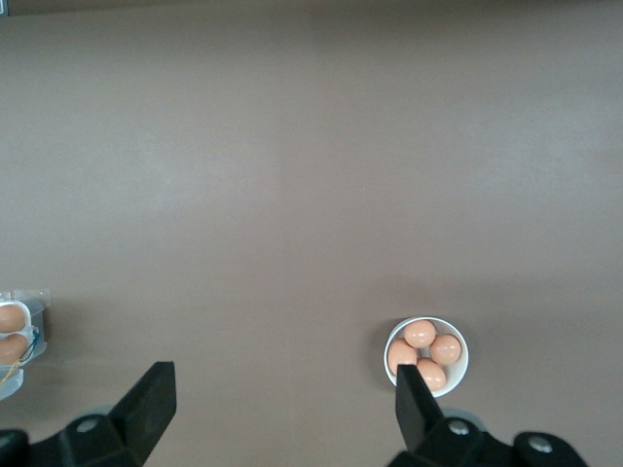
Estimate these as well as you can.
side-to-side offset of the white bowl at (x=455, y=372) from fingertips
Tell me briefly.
I'd say 8.4 in to the right.
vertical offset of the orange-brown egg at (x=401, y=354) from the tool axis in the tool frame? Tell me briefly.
It's 5.9 in down.
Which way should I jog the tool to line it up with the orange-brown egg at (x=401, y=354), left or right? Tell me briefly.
I'd say right.
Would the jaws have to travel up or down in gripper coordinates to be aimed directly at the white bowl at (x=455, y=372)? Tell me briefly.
You'd move down.
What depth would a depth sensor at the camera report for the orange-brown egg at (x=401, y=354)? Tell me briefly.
I'd estimate 20.8 in.
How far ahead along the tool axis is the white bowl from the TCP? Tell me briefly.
13.7 in or so.
